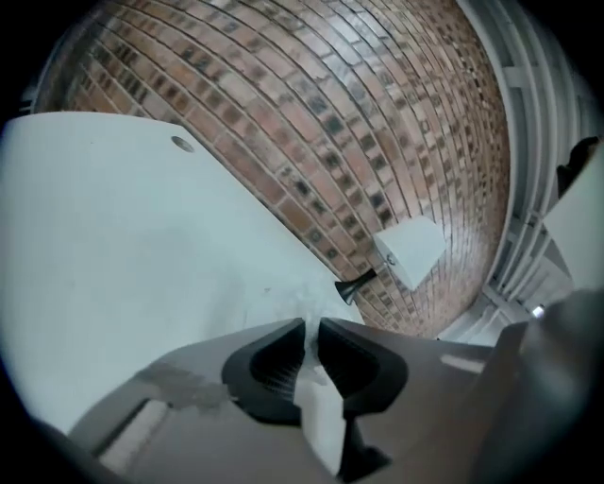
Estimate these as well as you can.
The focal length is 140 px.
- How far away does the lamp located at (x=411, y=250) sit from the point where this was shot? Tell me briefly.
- I'd say 33 cm.
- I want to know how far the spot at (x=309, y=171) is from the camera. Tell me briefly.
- Around 37 cm.
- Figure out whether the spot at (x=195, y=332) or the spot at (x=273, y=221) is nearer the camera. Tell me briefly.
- The spot at (x=195, y=332) is nearer the lens.
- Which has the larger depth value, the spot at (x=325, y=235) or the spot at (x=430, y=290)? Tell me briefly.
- The spot at (x=430, y=290) is farther.
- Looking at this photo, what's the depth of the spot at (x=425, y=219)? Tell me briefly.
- Around 35 cm.
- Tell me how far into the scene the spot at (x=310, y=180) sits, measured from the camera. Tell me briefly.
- 38 cm from the camera.
